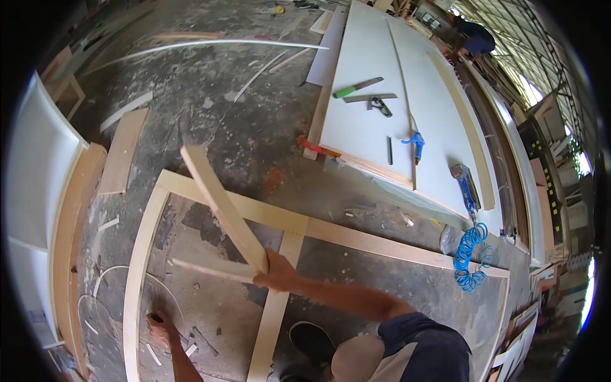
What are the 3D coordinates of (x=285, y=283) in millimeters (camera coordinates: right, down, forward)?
(-46, 175, 399)

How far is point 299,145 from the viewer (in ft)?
2.31

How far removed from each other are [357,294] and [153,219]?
0.60 meters

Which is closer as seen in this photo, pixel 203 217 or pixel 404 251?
pixel 203 217

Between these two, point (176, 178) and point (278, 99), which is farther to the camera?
point (278, 99)

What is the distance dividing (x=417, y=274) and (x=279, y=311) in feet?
1.86

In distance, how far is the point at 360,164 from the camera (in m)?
0.59

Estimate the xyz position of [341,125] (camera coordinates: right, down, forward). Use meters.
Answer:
(0.108, -0.240, 0.578)

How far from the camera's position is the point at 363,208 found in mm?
699

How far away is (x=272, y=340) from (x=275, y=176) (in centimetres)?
52.2

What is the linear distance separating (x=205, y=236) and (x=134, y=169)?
1.315 feet

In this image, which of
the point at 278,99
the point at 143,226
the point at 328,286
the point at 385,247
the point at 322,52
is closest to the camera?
the point at 328,286

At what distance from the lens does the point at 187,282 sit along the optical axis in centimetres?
48.7

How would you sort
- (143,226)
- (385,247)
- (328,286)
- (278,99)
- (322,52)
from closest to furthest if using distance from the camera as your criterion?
1. (328,286)
2. (143,226)
3. (385,247)
4. (278,99)
5. (322,52)

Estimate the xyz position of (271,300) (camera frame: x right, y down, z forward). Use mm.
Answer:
(-103, 282, 511)

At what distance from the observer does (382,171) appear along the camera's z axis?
23.23 inches

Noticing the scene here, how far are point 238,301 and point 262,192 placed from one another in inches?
13.94

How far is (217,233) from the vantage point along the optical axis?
21.90 inches

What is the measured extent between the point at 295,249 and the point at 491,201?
3.085ft

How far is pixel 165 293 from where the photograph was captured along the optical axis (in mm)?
457

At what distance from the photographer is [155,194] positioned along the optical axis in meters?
0.49

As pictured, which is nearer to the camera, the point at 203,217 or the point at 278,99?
the point at 203,217

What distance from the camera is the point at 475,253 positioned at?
0.83 m
